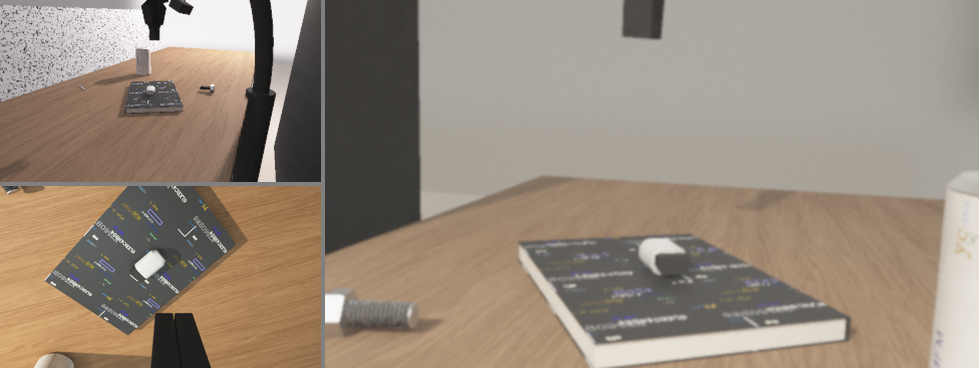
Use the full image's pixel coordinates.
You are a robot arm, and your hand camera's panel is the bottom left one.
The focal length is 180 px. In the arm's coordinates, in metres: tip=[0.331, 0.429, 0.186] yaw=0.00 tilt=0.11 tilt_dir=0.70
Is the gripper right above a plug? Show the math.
Plug: pixel (147, 265)
Spot straight below the gripper: (152, 245)
Offset right in the picture ≈ -0.008 m
Offset up in the picture ≈ -0.023 m
Picture right, in the arm's axes = (cos(yaw), sin(yaw)) = (cos(0.00), sin(0.00)) = (1.000, 0.000)
Picture up, in the arm's axes = (-sin(yaw), cos(yaw)) = (0.000, 1.000)
Move = offset right · picture right + offset up · picture up = -0.008 · (1.000, 0.000) + (-0.023) · (0.000, 1.000) = (-0.008, -0.023) m
Target = tip + move = (0.331, 0.429) + (-0.008, -0.023) = (0.323, 0.406) m
Distance to move = √((-0.008)² + (-0.023)²) = 0.024 m
Lined up (within 0.02 m)? 0.024 ≥ 0.02, so no
